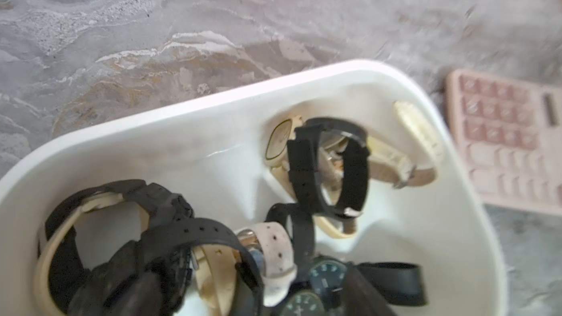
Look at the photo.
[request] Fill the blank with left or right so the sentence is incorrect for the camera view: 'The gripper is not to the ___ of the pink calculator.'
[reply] Left
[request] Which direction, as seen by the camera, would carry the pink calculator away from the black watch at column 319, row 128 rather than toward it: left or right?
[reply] Right
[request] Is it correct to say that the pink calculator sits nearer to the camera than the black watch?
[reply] No
